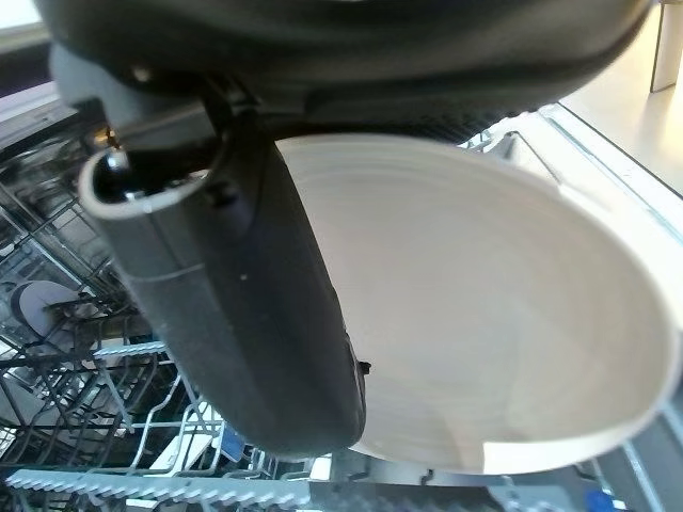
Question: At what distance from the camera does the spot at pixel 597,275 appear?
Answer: 9.7 cm

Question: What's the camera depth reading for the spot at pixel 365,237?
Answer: 10.6 cm

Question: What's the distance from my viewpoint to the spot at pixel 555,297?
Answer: 10.9 cm

